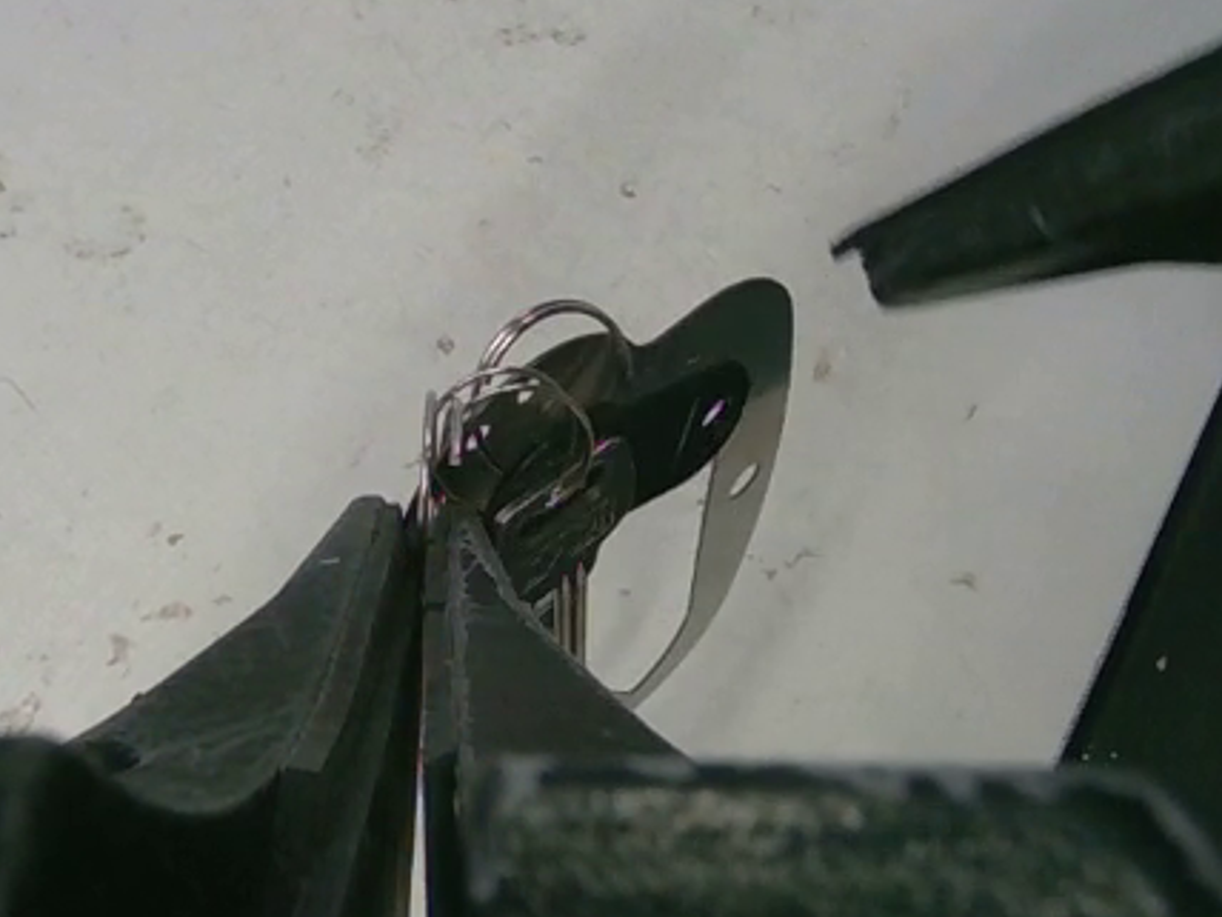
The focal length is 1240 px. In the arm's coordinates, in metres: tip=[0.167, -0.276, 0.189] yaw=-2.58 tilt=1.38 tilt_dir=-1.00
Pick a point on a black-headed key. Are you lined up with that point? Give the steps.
Black-headed key: at (623, 441)
Going straight down, the gripper lands at: (454, 796)
Gap right in the picture: about 0.025 m
Gap up in the picture: about 0.011 m
Picture right, in the arm's axes = (cos(yaw), sin(yaw)) = (cos(-2.58), sin(-2.58)) = (-0.846, -0.533)
Picture up, in the arm's axes = (-sin(yaw), cos(yaw)) = (0.533, -0.846)
Move = gap right * picture right + gap up * picture up = 0.025 * (-0.846, -0.533) + 0.011 * (0.533, -0.846) = (-0.015, -0.023) m
New position = tip + move = (0.167, -0.276) + (-0.015, -0.023) = (0.152, -0.299) m
Distance to move = sqrt((-0.015)^2 + (-0.023)^2) = 0.027 m
Lined up (within 0.02 m)? 0.027 >= 0.02, so no
